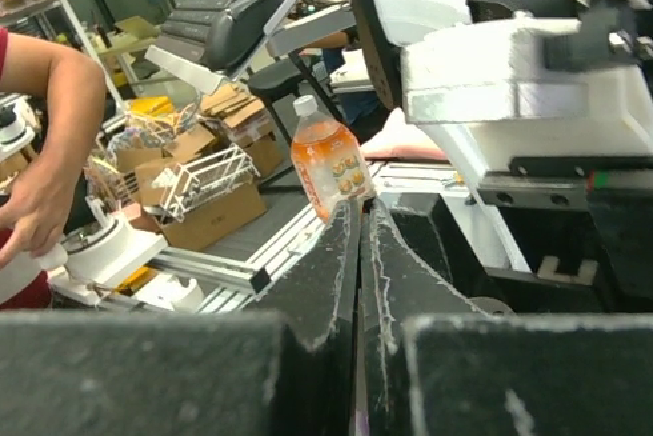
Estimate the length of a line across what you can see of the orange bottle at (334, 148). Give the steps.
Real size ~ 9.2 cm
Endpoints: (295, 166), (356, 139)
Size in pixels = sqrt((356 - 295)**2 + (166 - 139)**2) = 67 px
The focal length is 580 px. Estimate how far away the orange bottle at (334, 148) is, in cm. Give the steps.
Distance = focal length * real size / size in pixels = 580 * 9.2 / 67 = 79.6 cm
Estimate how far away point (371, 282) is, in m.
0.09
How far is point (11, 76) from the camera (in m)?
0.83
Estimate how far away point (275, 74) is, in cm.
252.4
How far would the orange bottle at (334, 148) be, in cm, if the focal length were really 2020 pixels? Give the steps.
Distance = focal length * real size / size in pixels = 2020 * 9.2 / 67 = 277.4 cm
